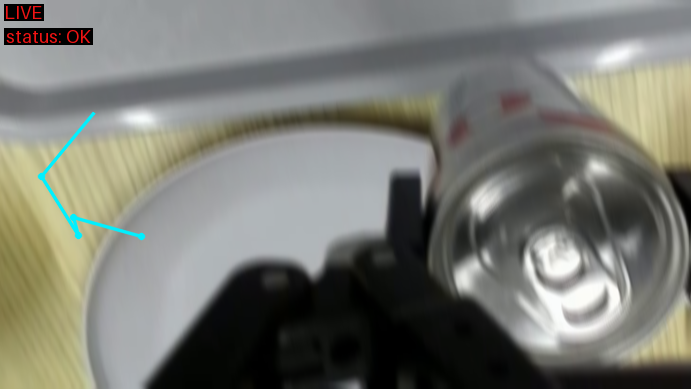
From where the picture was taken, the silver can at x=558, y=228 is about 0.142 metres away.
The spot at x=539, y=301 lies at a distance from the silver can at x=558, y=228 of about 0.016 metres.
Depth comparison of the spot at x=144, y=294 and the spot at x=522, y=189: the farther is the spot at x=144, y=294.
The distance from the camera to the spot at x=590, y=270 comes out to 0.141 metres.
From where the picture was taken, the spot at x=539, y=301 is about 0.146 metres away.
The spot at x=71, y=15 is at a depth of 0.300 metres.
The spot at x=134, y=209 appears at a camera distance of 0.326 metres.
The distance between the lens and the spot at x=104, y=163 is 0.334 metres.
